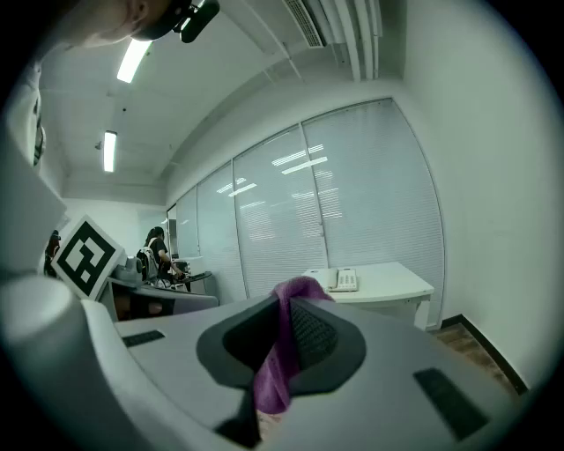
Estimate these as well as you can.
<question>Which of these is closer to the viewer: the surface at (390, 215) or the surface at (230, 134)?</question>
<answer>The surface at (390, 215)</answer>
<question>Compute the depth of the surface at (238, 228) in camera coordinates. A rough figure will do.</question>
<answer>Roughly 6 feet</answer>
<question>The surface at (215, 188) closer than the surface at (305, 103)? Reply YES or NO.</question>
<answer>NO</answer>
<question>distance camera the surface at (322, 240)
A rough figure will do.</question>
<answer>Roughly 4 feet</answer>
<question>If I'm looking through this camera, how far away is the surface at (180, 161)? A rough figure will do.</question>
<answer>Roughly 10 feet</answer>
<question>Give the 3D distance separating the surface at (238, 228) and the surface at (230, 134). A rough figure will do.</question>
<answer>Roughly 6 feet</answer>
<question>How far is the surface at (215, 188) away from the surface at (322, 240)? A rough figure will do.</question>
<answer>Roughly 6 feet</answer>
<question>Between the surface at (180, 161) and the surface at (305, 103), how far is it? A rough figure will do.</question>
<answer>Roughly 12 feet</answer>
